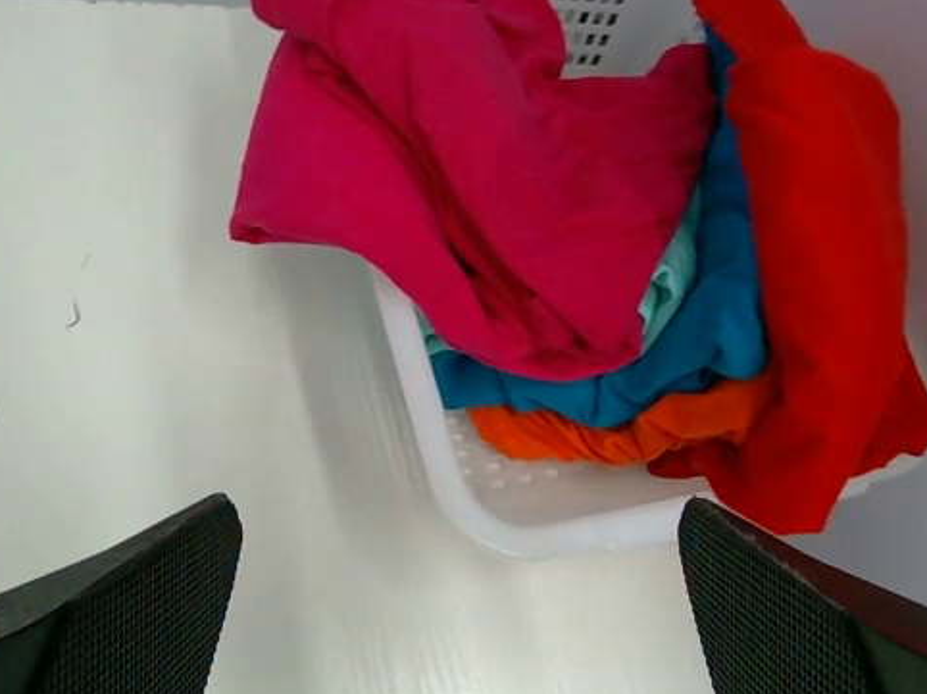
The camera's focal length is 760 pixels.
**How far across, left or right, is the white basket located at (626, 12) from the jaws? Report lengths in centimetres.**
right 10.0 centimetres

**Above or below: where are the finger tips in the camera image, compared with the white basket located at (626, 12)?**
below

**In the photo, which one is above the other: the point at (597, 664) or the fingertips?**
the fingertips

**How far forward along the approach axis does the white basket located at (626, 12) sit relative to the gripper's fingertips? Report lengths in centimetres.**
42.1 centimetres

